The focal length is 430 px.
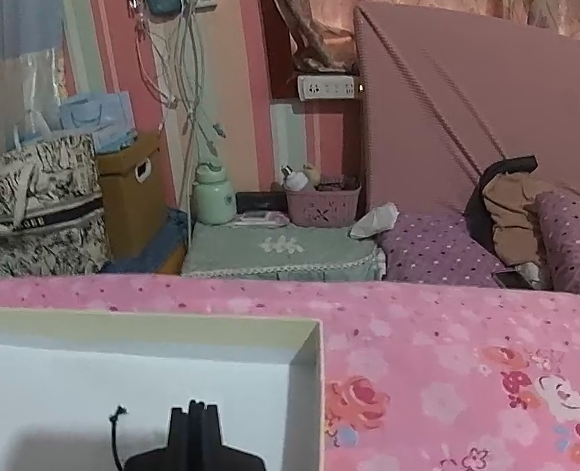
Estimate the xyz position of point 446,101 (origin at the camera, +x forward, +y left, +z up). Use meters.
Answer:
(0.973, -0.395, 0.336)

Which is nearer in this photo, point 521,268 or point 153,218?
point 521,268

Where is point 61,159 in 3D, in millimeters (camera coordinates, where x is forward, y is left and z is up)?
(737, 432, 163)

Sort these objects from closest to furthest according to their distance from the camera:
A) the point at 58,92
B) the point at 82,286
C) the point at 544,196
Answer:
the point at 82,286
the point at 544,196
the point at 58,92

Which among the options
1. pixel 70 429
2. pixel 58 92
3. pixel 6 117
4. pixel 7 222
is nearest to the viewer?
pixel 70 429

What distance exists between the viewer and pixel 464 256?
851 millimetres

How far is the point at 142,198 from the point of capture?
1.02 m

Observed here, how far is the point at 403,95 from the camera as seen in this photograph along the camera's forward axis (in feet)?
3.18

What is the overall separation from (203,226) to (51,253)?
43.1 centimetres

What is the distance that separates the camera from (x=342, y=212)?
1095 mm

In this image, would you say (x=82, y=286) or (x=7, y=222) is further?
(x=7, y=222)

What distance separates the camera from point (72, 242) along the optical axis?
2.536 feet

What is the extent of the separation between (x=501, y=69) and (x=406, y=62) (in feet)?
0.89

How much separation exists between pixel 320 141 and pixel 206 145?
12.03 inches

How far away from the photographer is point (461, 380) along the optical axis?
21.7cm

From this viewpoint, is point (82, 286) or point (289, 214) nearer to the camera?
point (82, 286)

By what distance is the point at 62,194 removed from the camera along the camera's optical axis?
0.74 metres

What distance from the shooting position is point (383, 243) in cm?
95.0

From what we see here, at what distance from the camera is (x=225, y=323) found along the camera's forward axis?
0.23 m

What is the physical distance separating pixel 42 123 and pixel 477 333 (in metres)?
1.08

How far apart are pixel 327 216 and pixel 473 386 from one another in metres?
0.90

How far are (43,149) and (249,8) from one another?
616 millimetres

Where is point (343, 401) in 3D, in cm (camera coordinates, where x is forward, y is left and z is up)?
(21.1, -3.1, -8.5)
